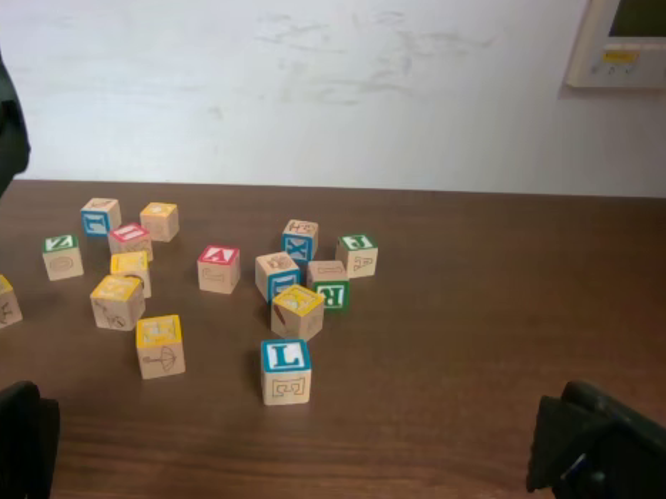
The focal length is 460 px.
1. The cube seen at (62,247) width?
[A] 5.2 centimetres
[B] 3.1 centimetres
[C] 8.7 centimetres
[B]
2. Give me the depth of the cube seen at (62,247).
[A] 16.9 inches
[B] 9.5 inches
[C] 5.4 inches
[A]
